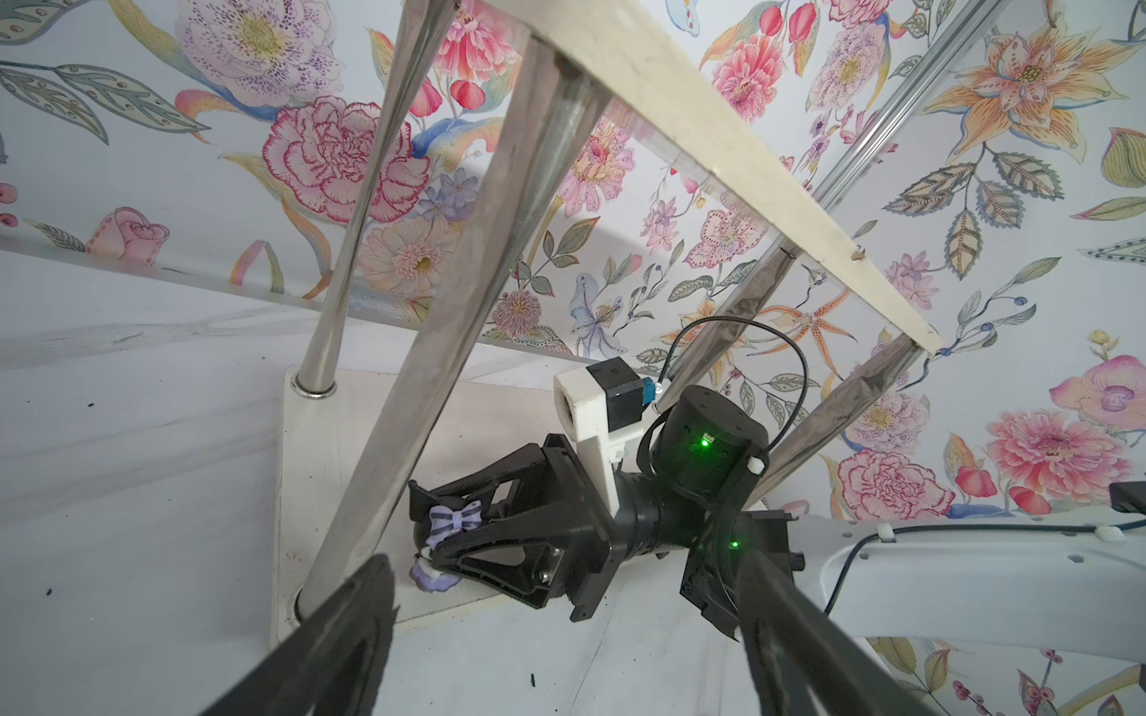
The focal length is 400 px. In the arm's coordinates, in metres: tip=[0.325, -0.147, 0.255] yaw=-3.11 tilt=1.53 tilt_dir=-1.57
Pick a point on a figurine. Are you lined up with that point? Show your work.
Figurine: pixel (455, 520)
Where the gripper would land if lowered vertically: below the picture
Gap right in the picture: about -0.001 m
Gap up in the picture: about 0.096 m
Picture right, in the arm's axes = (cos(yaw), sin(yaw)) = (cos(-3.11), sin(-3.11)) = (-1.000, -0.032)
Picture up, in the arm's axes = (-sin(yaw), cos(yaw)) = (0.032, -1.000)
Move = gap right * picture right + gap up * picture up = -0.001 * (-1.000, -0.032) + 0.096 * (0.032, -1.000) = (0.004, -0.096) m
New position = tip + move = (0.325, -0.147) + (0.004, -0.096) = (0.329, -0.243) m
Length of the move = sqrt(0.004^2 + (-0.096)^2) = 0.096 m
Lined up (within 0.02 m)? 0.096 >= 0.02, so no
